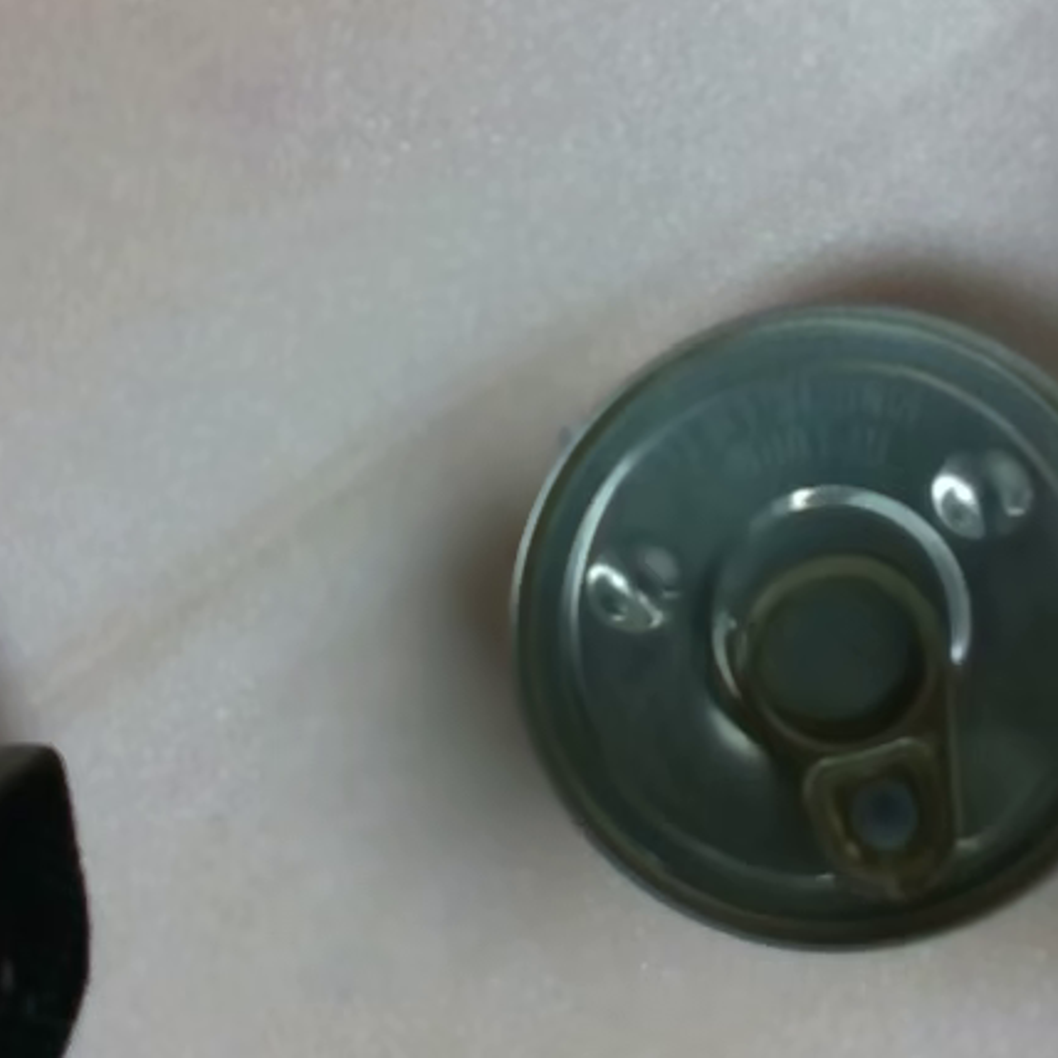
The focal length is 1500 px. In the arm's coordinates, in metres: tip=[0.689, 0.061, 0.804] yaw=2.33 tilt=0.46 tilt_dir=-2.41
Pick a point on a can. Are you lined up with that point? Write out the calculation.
Can: at (732, 611)
Going straight down, the gripper lands at: (614, 762)
Gap right in the image ~ 0.014 m
Gap up in the image ~ 0.017 m
Image right, in the arm's axes = (cos(yaw), sin(yaw)) = (cos(2.33), sin(2.33)) = (-0.688, 0.725)
Image up, in the arm's axes = (-sin(yaw), cos(yaw)) = (-0.725, -0.688)
Move = gap right * image right + gap up * image up = 0.014 * (-0.688, 0.725) + 0.017 * (-0.725, -0.688) = (-0.022, -0.002) m
Goal = tip + move = (0.689, 0.061) + (-0.022, -0.002) = (0.667, 0.059) m
Distance to move = sqrt((-0.022)**2 + (-0.002)**2) = 0.022 m
Lined up (within 0.02 m)? 0.022 >= 0.02, so no
